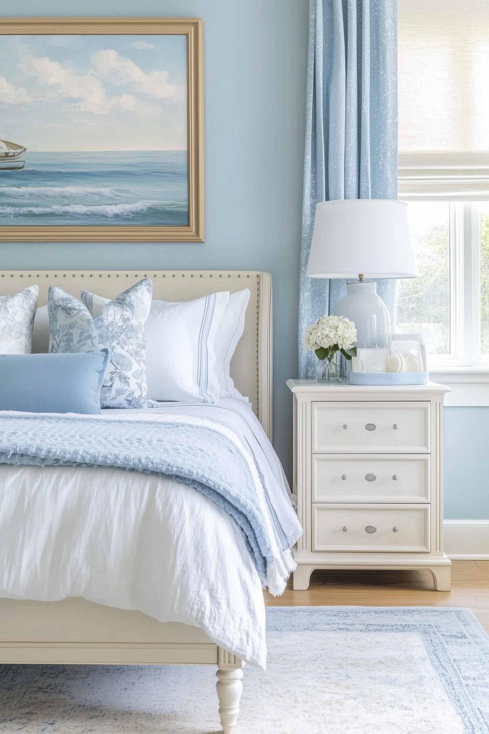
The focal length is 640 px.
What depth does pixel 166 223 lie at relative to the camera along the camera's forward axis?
2.81 m

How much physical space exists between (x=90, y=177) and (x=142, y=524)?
2.00 m

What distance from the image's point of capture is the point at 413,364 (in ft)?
7.80

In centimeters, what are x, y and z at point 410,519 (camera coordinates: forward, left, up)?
(229, -59, -55)

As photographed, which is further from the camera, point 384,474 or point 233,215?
point 233,215

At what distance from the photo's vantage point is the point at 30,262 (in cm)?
286

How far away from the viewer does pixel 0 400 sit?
6.07 feet

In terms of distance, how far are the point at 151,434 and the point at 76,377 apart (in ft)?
1.67

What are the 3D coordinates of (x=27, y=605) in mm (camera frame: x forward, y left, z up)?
(1316, 448, -492)

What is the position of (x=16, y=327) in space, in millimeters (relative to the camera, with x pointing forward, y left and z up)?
(2357, 840, 146)

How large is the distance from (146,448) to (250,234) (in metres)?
1.68

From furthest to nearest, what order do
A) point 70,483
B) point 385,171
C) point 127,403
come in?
point 385,171 → point 127,403 → point 70,483

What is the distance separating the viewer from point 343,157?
2648 millimetres

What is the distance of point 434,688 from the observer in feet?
5.25

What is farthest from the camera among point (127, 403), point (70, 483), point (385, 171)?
point (385, 171)

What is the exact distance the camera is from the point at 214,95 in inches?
110

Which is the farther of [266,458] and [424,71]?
[424,71]

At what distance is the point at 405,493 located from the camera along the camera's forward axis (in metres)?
2.29

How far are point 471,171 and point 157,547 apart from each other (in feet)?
7.32

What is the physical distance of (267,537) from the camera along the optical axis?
1.32m

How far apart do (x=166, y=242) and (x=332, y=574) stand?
1.56 m

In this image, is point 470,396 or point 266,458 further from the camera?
point 470,396

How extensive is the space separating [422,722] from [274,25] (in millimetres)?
2652
